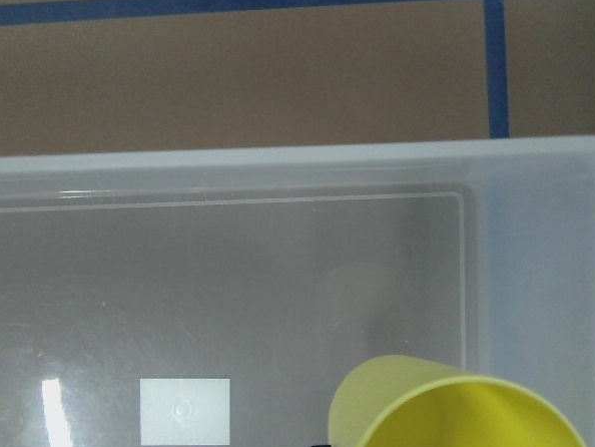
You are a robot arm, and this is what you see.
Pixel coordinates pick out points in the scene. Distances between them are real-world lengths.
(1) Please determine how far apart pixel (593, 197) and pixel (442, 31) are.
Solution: ~12.3 cm
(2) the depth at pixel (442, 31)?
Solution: ~22.8 cm
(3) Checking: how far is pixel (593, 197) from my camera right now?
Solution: ~14.3 cm
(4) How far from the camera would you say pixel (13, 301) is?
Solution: ~23.1 cm
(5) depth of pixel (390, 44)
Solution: ~22.8 cm
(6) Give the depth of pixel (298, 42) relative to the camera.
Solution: ~22.8 cm
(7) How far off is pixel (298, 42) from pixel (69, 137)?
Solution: ~12.1 cm
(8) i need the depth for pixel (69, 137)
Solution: ~22.9 cm
